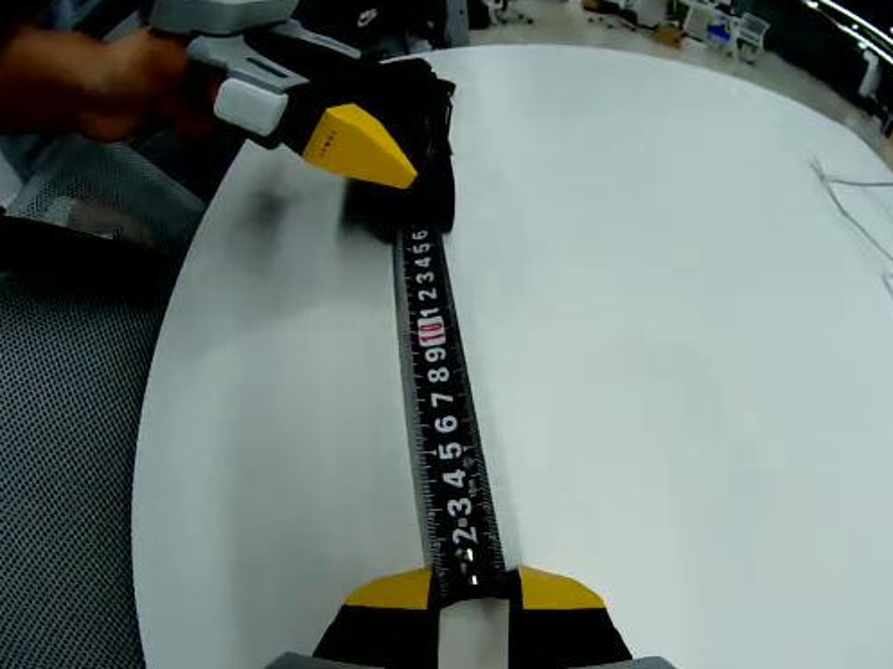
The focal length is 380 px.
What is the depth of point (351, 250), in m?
0.194
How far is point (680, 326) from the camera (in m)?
0.164
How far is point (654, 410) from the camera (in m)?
0.148
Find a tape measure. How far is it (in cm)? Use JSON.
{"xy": [453, 488], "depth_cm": 11.6}
